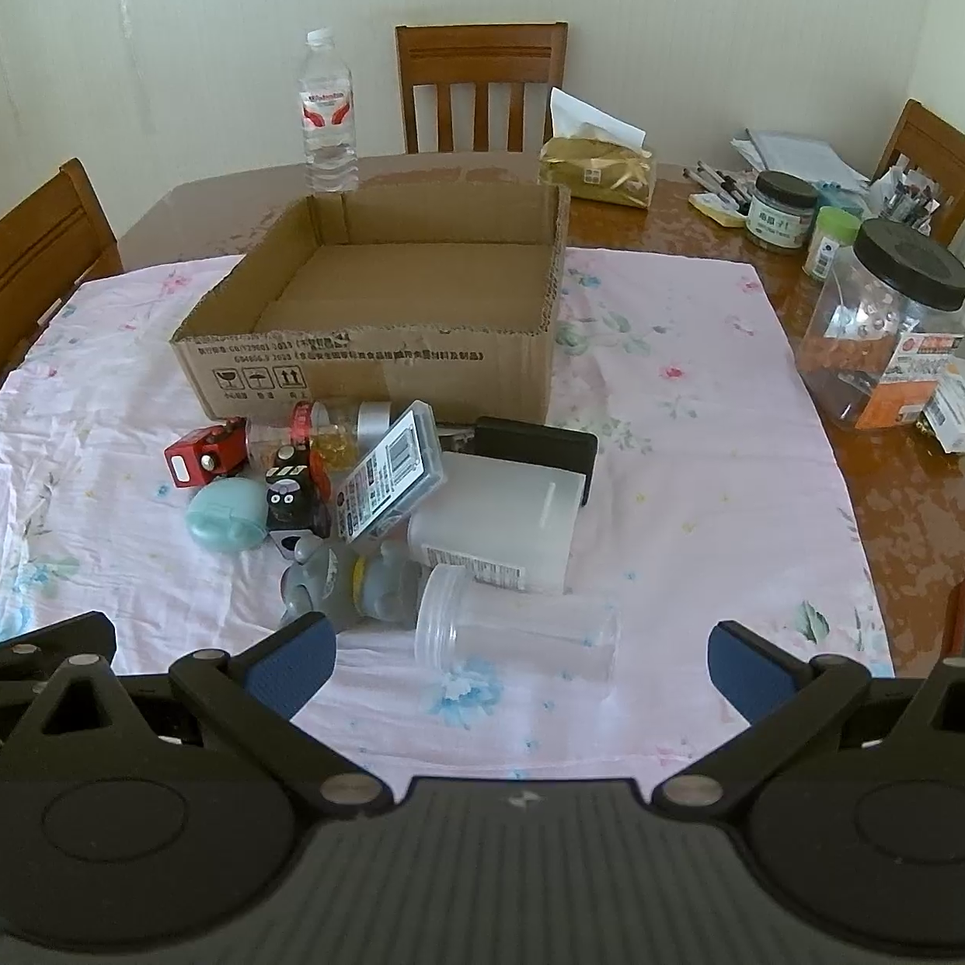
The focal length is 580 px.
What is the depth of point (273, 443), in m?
0.318
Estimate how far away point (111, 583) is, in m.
0.294
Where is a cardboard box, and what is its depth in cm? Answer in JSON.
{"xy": [402, 293], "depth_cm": 45.2}
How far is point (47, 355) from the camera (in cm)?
43.3
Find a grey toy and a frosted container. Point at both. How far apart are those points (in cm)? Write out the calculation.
Grey toy: at (333, 580), depth ≈ 26.4 cm
Frosted container: at (502, 517), depth ≈ 28.9 cm
Offset in the image plane ≈ 8.5 cm
Depth offset = 28.9 − 26.4 = 2.5 cm
Distance = √(offset in the image plane² + depth offset²) = √(8.5² + 2.5²) = 8.9 cm
